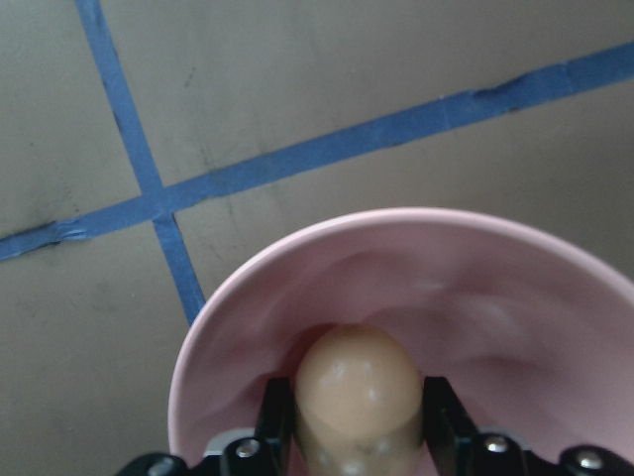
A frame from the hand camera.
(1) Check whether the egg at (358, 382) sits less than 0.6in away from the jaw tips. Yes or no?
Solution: no
